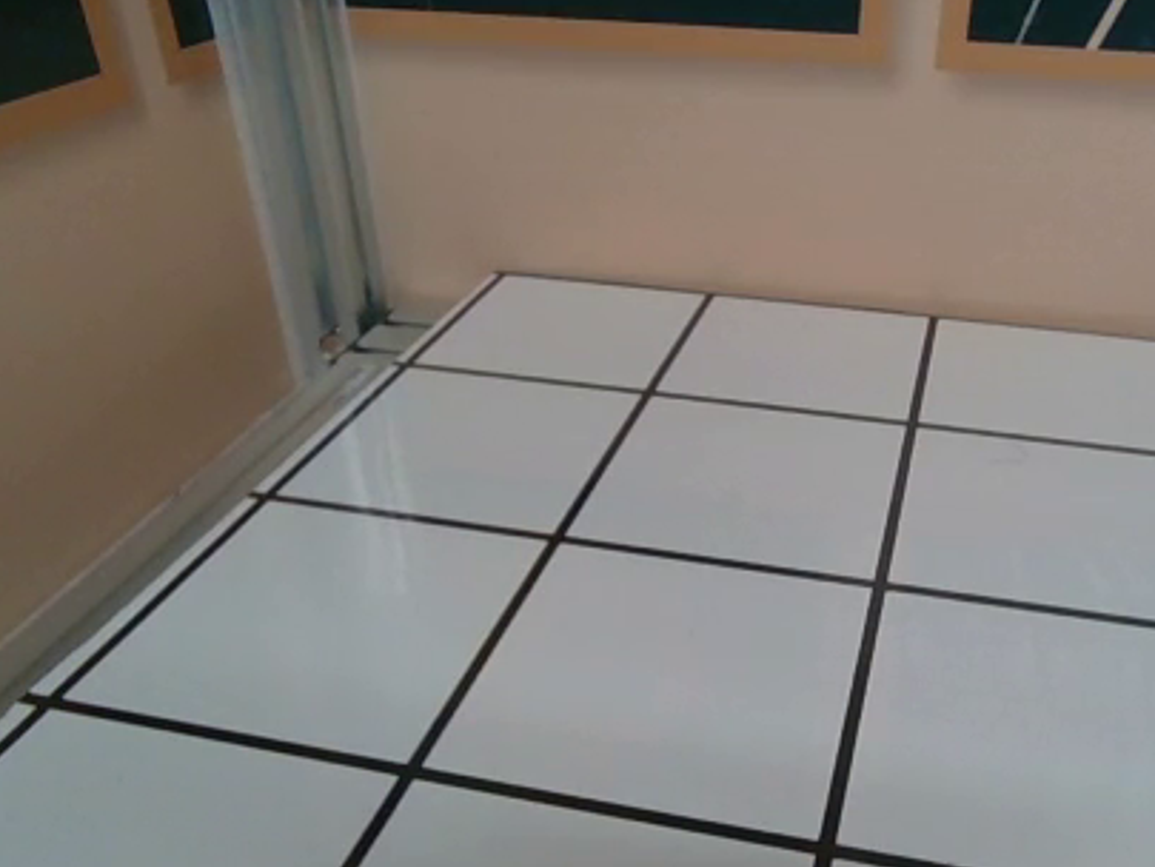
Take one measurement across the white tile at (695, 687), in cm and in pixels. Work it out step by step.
True size ≈ 9.4 cm
Edges: (498, 651), (843, 714)
Apparent size = √((843 − 498)² + (714 − 651)²) = 351 px
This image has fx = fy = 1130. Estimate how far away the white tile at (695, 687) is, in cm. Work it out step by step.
Depth = focal length × true size ÷ apparent size = 1130 × 9.4 ÷ 351 = 30.3 cm
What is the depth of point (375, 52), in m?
0.483
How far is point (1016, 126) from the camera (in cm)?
45.0
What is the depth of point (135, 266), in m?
0.417
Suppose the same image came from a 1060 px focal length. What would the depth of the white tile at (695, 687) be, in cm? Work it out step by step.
Depth = focal length × true size ÷ apparent size = 1060 × 9.4 ÷ 351 = 28.4 cm
